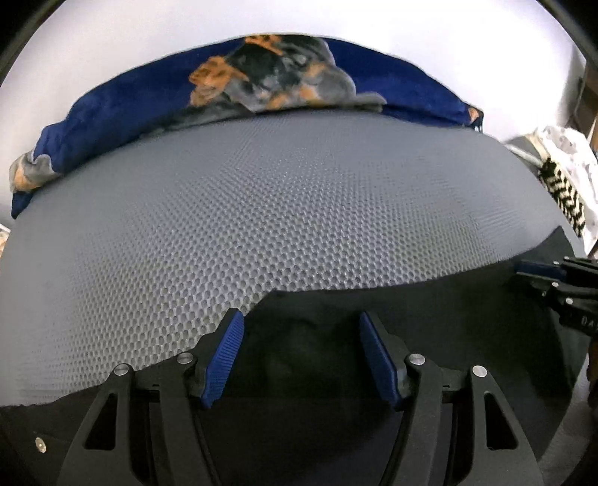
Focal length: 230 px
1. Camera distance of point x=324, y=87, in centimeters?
Its depth is about 25.1 centimeters.
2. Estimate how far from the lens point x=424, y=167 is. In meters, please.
Maybe 0.234 meters.
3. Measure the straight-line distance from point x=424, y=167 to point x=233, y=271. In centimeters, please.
They're about 24.1 centimeters apart.
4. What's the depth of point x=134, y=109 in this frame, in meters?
0.190 meters, roughly.
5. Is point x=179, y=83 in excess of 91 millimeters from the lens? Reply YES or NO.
YES
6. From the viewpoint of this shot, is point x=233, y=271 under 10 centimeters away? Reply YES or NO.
NO
